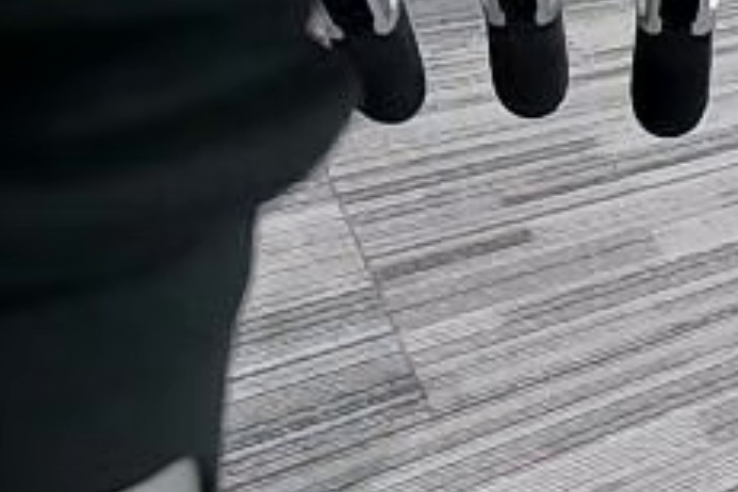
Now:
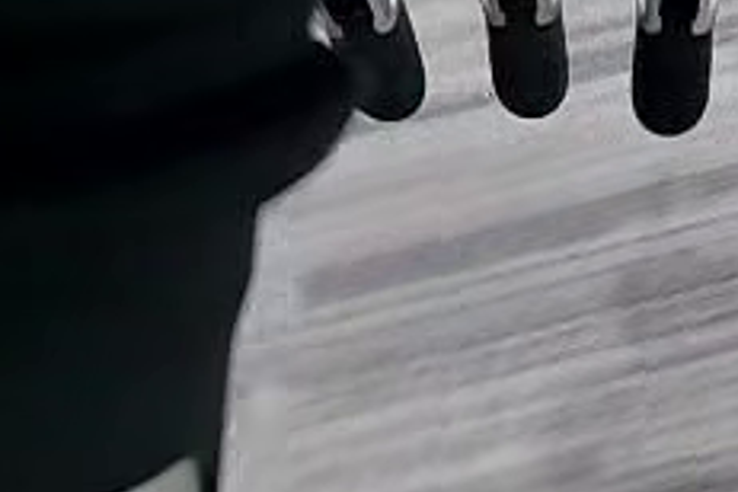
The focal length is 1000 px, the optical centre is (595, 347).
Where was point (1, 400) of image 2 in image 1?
on the gripper
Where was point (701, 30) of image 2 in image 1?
on the gripper
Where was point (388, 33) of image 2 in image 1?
on the gripper
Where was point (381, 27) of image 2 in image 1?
on the gripper
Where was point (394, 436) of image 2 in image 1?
out of view
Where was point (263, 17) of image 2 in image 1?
on the gripper
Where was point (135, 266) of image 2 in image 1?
on the gripper
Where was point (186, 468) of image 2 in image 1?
on the gripper
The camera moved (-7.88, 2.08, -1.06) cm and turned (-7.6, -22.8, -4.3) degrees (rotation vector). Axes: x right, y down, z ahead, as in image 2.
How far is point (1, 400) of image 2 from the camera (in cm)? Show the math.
Match in image 1: it moves with the camera, so can't triangulate
Depth ~ 6.4 cm
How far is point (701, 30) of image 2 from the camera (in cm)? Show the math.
Match in image 1: it moves with the camera, so can't triangulate
Depth ~ 18.0 cm
